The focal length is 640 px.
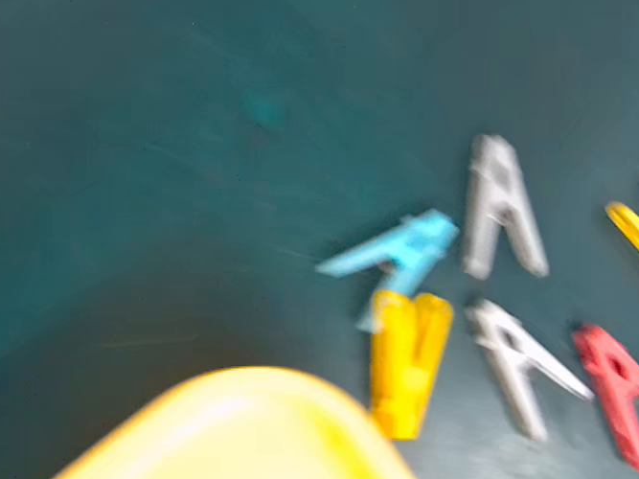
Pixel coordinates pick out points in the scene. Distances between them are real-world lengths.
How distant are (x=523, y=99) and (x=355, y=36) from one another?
81mm

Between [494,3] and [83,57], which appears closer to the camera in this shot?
[83,57]

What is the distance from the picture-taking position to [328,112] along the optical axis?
28.4 cm

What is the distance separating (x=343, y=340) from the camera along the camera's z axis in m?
0.277

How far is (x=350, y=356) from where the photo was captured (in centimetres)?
27.7

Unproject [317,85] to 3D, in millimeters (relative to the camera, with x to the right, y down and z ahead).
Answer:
(-2, -65, 284)

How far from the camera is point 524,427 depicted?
0.286m

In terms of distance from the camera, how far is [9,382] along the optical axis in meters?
0.256

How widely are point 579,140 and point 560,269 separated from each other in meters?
0.056

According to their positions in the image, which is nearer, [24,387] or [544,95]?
[24,387]

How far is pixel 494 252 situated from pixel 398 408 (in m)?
0.076

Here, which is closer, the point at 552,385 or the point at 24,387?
the point at 24,387

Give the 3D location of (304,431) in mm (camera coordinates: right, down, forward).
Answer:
(-7, 72, 269)

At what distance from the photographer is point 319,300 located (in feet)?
0.909

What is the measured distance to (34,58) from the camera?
0.266 metres

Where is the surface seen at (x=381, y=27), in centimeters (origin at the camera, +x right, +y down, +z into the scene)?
(2.8, -9.1, 29.0)

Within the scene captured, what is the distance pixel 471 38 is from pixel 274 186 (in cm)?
11.2

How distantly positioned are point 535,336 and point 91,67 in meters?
0.222

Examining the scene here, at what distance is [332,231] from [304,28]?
8.7 centimetres

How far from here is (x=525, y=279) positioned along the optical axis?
0.956 ft

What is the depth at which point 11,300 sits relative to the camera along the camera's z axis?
258 mm
